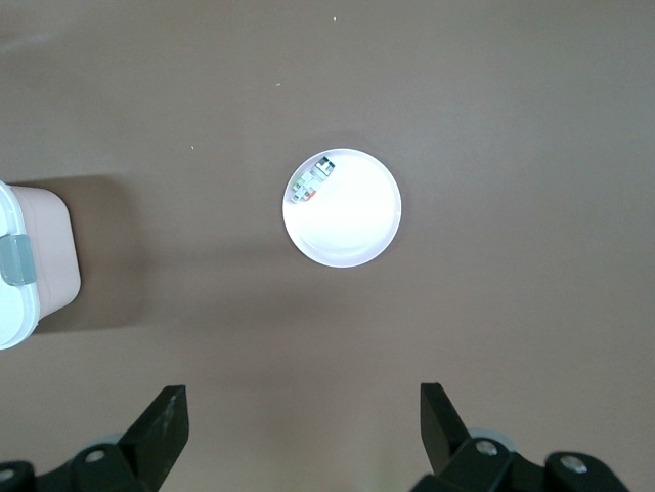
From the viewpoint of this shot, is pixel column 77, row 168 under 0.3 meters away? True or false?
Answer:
False
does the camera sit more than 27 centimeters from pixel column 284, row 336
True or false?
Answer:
True
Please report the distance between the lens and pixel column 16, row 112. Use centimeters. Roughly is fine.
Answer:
Approximately 63 centimeters
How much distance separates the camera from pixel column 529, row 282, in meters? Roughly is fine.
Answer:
Approximately 0.64 meters
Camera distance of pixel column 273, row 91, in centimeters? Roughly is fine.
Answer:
Approximately 61 centimeters
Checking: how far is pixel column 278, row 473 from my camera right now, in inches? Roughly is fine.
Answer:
Approximately 28 inches
